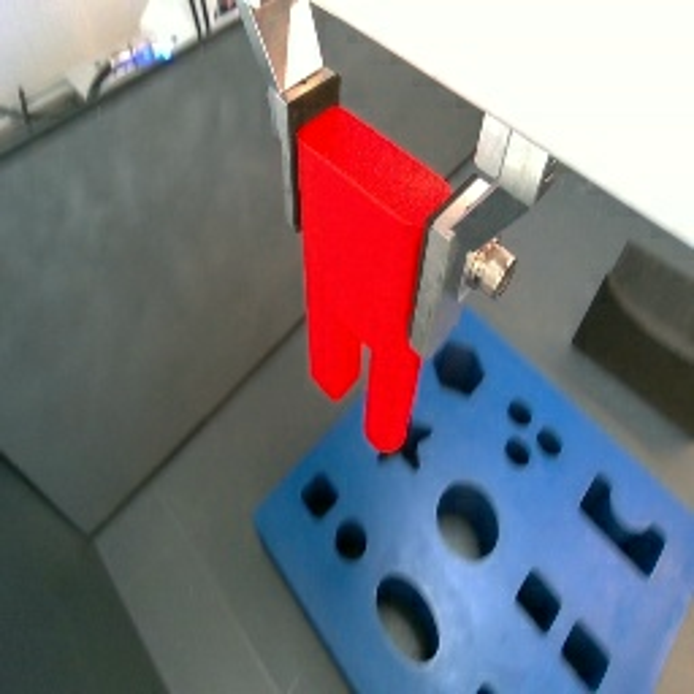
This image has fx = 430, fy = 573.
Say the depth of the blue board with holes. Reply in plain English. I'd estimate 28.9 cm.
